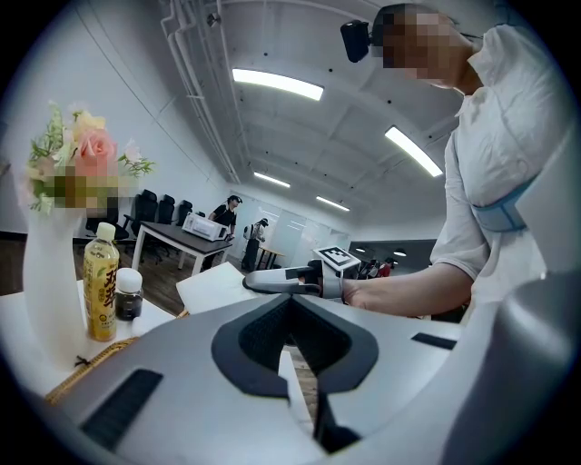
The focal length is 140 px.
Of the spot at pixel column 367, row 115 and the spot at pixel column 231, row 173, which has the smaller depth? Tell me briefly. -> Looks like the spot at pixel column 367, row 115.
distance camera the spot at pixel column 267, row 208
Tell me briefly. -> The depth is 482 cm.
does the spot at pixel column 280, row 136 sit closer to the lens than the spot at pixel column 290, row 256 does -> Yes
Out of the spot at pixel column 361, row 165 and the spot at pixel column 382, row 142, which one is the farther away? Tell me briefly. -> The spot at pixel column 361, row 165 is further.
